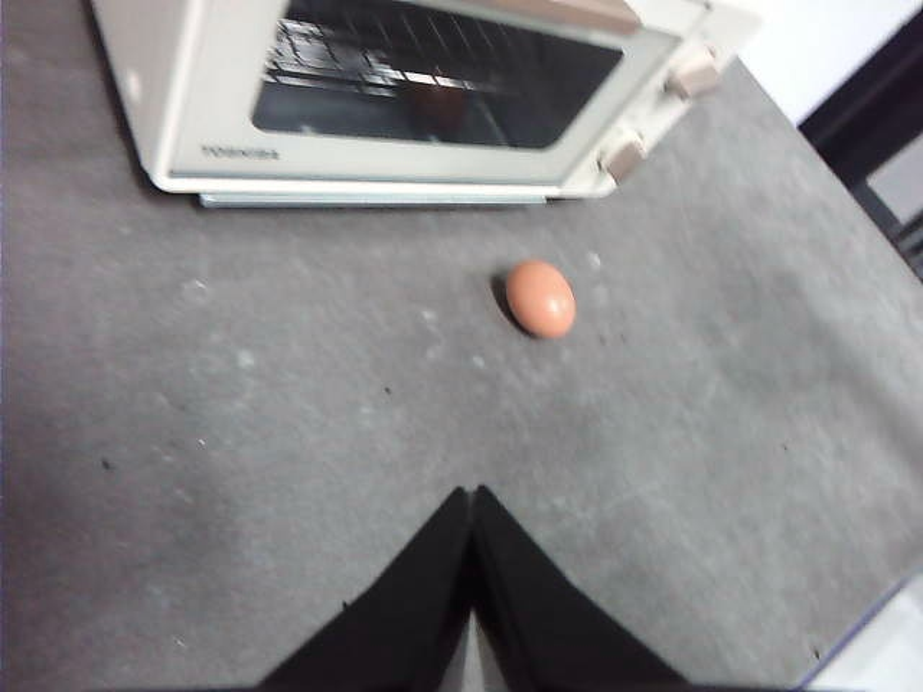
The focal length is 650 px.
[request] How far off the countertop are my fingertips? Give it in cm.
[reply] 20.5 cm.
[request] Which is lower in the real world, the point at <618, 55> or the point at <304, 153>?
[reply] The point at <304, 153>.
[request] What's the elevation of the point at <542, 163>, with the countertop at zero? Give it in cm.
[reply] 5.7 cm.
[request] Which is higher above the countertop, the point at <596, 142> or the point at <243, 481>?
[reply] The point at <596, 142>.
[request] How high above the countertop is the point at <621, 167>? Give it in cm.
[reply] 7.4 cm.
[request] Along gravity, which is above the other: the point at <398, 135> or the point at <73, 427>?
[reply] The point at <398, 135>.
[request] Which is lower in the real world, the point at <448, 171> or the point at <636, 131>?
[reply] The point at <448, 171>.
